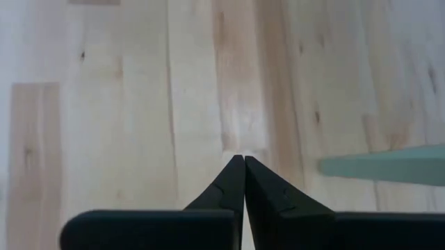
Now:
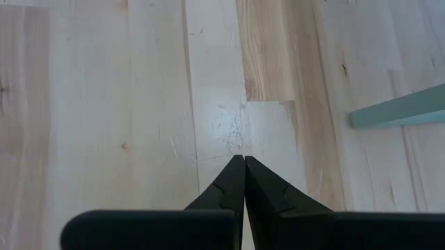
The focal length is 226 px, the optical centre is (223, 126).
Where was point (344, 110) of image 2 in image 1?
[315, 156]
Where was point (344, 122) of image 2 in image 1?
[314, 168]
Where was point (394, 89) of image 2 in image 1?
[367, 134]
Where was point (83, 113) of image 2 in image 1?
[87, 167]
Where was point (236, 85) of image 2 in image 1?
[214, 138]
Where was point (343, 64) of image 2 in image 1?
[316, 112]
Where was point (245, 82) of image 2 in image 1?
[221, 135]
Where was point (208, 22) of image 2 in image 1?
[191, 83]
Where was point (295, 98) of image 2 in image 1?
[267, 146]
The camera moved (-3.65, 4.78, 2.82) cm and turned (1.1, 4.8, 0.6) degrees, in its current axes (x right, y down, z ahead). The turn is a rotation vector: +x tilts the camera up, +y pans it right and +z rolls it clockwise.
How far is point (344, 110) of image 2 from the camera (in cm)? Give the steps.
In image 1: (315, 156)
Lens distortion: small
Without the rotation = (315, 156) rotated by (-1.1, -4.8, -0.6) degrees = (294, 159)
Shift in x = 294 - 344 = -50 px
Pixels from centre = 294 - 223 = 71 px
Depth = (focal length * move right - pixels from centre * move ahead) / shift = (226 * (-3.65) - 71 * 2.82) / (-50) = (-824.9 - 200.22) / (-50) = -1025.12 / (-50) = 20.5 cm
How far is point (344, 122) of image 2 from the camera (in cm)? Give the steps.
In image 1: (314, 168)
Lens distortion: small
Without the rotation = (314, 168) rotated by (-1.1, -4.8, -0.6) degrees = (293, 170)
Shift in x = 293 - 344 = -51 px
Pixels from centre = 293 - 223 = 70 px
Depth = (focal length * move right - pixels from centre * move ahead) / shift = (226 * (-3.65) - 70 * 2.82) / (-51) = (-824.9 - 197.4) / (-51) = -1022.3 / (-51) = 20.0 cm
